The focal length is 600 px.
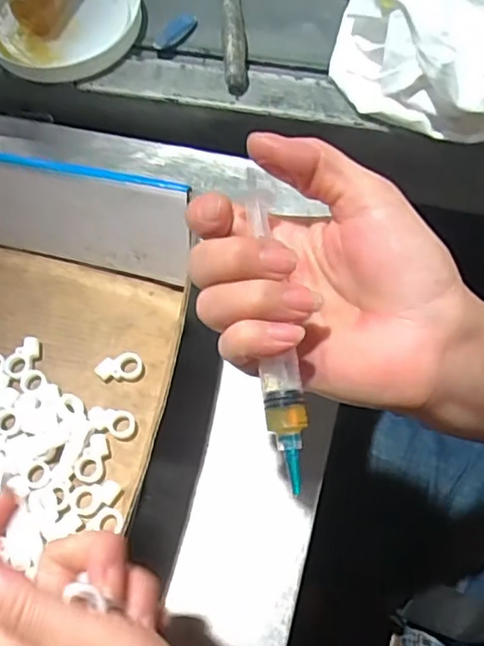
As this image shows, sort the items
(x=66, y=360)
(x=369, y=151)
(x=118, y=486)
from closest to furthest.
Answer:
(x=118, y=486)
(x=66, y=360)
(x=369, y=151)

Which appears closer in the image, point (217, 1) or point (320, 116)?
point (320, 116)

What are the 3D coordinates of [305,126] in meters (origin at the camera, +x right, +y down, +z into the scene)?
(0.048, -0.147, 0.480)

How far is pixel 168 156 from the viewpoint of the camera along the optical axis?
0.495 meters

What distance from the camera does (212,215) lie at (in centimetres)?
24.3

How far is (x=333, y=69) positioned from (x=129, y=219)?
0.688 feet

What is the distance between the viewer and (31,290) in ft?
1.435

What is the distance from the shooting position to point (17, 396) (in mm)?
392

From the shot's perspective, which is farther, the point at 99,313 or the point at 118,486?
the point at 99,313

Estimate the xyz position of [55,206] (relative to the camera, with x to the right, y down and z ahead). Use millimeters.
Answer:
(-123, -74, 406)

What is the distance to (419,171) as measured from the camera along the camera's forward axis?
47.8cm

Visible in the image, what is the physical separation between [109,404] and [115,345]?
0.043 metres

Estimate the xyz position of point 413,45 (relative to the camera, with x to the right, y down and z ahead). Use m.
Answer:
(0.116, -0.186, 0.435)

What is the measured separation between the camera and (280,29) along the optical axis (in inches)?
20.63

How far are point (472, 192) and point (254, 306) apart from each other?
33.0 centimetres

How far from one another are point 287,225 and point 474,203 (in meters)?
0.296

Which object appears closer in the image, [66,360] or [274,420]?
[274,420]

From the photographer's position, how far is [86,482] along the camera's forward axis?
369mm

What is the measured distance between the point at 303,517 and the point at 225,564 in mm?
55

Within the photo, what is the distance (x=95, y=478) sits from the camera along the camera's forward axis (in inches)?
14.62

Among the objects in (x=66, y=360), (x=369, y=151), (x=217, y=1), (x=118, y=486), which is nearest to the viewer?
(x=118, y=486)

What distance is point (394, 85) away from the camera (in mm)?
449

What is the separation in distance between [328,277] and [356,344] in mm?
33
